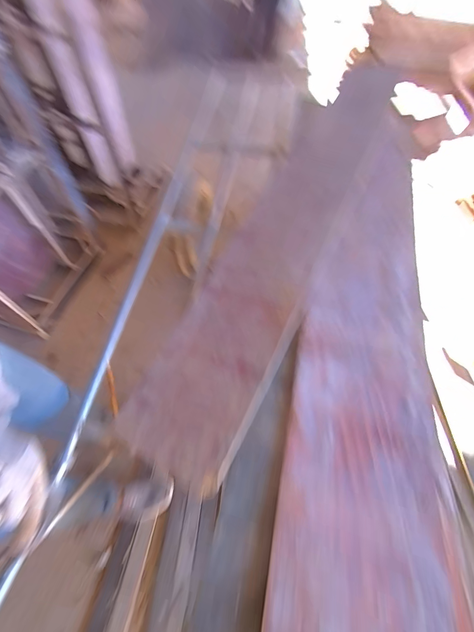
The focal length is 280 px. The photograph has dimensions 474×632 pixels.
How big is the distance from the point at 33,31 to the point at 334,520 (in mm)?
1679

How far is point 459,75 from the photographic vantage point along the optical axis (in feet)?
5.29

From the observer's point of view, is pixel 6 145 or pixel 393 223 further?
pixel 6 145

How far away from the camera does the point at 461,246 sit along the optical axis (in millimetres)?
1393

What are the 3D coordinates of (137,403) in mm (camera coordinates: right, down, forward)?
(-243, 214, 674)

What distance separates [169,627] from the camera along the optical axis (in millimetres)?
809

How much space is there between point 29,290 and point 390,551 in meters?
1.62

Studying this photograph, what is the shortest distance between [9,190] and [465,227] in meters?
2.14

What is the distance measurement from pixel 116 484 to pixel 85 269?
1059mm

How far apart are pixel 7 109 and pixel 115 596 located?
1792mm

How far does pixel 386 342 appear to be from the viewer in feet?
2.13

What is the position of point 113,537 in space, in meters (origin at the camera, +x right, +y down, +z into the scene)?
(-0.407, 0.735, 0.912)

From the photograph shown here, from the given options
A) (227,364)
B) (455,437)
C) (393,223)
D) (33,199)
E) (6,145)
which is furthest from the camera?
(33,199)

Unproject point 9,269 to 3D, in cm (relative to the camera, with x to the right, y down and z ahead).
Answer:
(-98.9, -20.2, 120.1)

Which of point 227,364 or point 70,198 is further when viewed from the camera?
point 70,198

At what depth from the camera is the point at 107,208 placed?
1.63 m

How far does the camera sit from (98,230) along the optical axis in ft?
5.12

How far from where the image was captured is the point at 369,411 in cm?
59.2

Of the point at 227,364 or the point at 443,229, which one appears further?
the point at 443,229

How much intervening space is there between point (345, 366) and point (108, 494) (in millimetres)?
826

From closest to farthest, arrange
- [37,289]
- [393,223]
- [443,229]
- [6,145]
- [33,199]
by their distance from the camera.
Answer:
[393,223] < [6,145] < [33,199] < [37,289] < [443,229]

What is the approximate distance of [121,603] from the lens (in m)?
0.83

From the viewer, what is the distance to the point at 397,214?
2.726 feet
